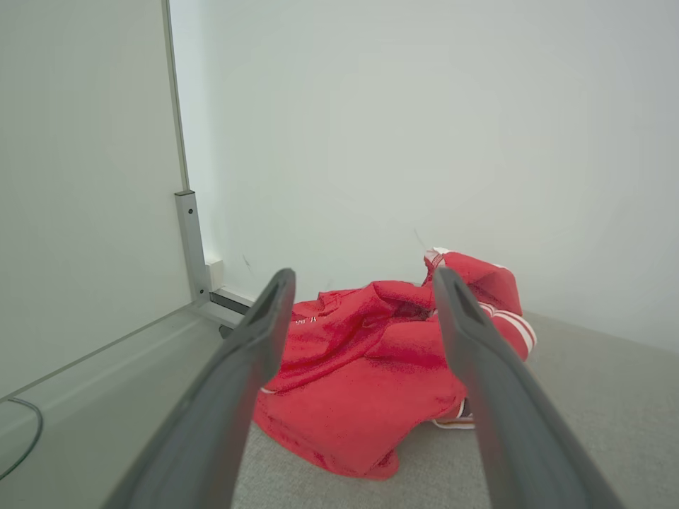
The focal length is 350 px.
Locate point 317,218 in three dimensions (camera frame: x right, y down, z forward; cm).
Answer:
(-5.1, -8.1, 80.7)

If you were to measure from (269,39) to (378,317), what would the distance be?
0.71 metres

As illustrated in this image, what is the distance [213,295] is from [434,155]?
2.413 ft

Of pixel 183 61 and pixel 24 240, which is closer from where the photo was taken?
pixel 24 240

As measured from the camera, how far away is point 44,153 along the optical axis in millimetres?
613

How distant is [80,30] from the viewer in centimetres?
62.2

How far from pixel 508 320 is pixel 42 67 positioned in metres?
0.79

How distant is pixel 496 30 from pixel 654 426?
57.6 cm

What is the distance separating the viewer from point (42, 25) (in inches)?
22.49

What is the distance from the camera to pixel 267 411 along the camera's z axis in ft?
0.90

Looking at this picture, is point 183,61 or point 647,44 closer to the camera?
point 647,44

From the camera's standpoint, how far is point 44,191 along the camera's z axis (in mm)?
622

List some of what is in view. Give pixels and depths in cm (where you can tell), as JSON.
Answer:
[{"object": "thin cable", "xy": [40, 423]}, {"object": "garment", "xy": [359, 367], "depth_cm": 27.8}, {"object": "grey metal post", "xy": [192, 240], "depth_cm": 91.4}, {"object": "pale floor", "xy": [83, 396], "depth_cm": 74.7}]

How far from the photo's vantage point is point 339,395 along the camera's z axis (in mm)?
255

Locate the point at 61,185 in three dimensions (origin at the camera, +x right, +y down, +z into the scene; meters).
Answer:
(-0.506, -0.126, 0.646)

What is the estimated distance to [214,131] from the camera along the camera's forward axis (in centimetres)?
89.4

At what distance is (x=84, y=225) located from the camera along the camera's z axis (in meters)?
0.69

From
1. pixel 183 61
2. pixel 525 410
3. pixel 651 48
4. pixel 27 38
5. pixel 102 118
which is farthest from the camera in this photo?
pixel 183 61
